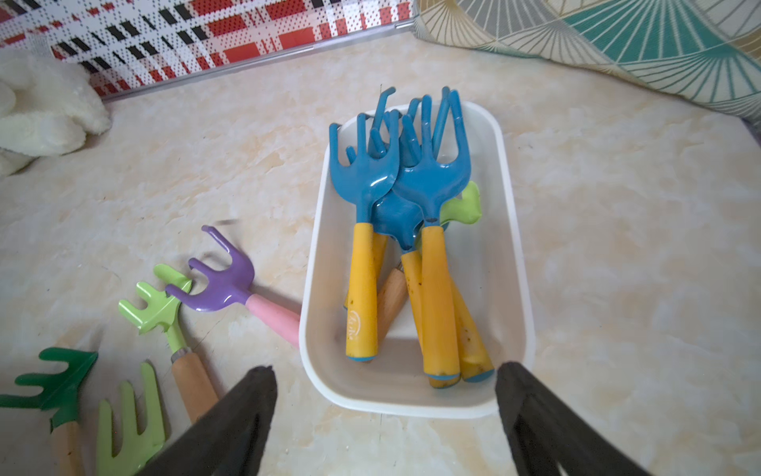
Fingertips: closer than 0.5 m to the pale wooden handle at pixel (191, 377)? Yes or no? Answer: Yes.
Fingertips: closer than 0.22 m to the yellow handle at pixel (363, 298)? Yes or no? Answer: Yes.
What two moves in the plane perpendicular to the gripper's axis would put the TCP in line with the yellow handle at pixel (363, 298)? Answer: Left: 0.016 m and down: 0.049 m.
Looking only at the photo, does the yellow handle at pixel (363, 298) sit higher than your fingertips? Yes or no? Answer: Yes.
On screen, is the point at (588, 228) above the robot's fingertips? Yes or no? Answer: Yes.
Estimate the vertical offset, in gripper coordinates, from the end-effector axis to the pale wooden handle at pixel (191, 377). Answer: Down: 0.139 m.
